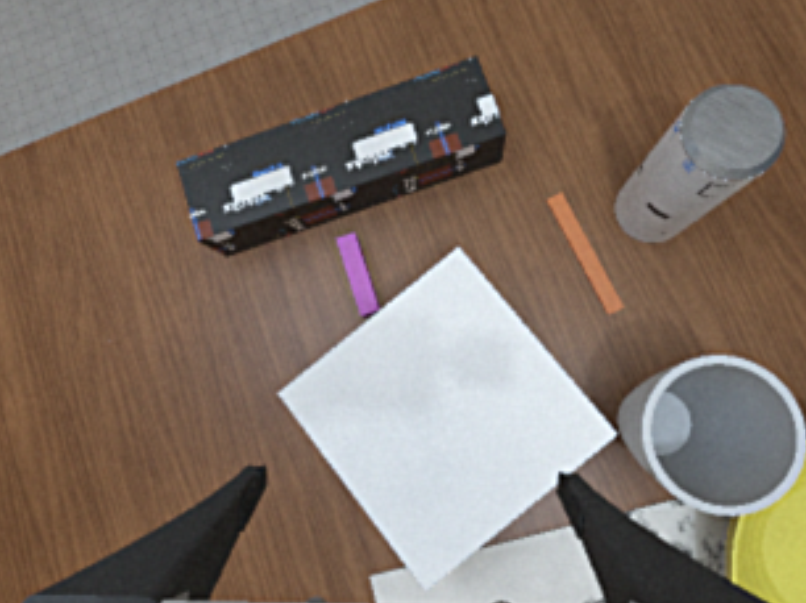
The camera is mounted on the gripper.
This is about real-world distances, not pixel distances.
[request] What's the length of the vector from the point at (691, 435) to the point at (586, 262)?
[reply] around 5.7 in
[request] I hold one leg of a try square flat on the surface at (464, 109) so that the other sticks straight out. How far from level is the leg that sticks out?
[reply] around 90°
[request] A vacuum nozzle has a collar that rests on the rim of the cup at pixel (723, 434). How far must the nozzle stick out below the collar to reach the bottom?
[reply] around 4.0 in
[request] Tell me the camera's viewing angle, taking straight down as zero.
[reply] around 11°
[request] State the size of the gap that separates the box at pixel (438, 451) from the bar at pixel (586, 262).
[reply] around 2.4 in
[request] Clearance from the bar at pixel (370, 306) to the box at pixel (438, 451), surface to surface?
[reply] around 0.4 in
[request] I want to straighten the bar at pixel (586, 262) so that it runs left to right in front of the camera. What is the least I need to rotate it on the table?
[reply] around 65°
